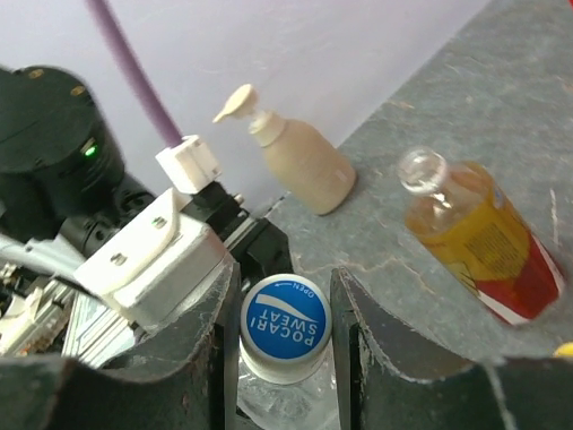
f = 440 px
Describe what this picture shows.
A black gripper is at a bottle with a blue and white cap, with a pump bottle, another bottle with a yellow and red label, and robot hardware around it over a grey surface.
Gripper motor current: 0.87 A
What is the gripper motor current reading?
The gripper motor current is 0.87 A.
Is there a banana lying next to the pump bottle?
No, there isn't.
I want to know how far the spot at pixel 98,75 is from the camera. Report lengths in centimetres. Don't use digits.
sixty-seven centimetres
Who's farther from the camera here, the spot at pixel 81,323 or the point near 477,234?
the spot at pixel 81,323
